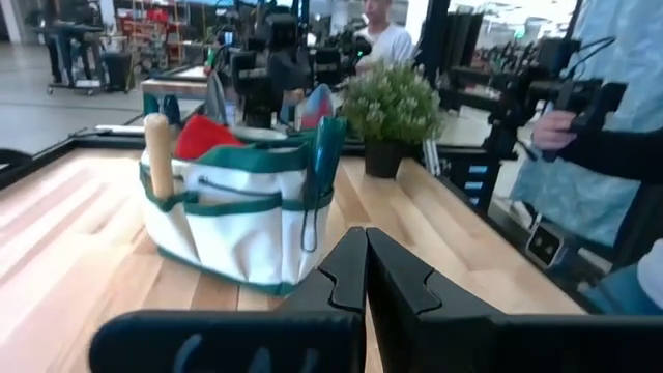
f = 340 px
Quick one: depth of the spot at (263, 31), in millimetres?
About 579 mm.
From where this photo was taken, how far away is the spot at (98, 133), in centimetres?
About 73.2 cm.
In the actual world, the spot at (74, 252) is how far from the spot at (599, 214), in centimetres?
About 306.5 cm.
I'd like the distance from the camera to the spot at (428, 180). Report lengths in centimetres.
About 69.2 cm.
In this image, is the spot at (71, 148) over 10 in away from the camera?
Yes.
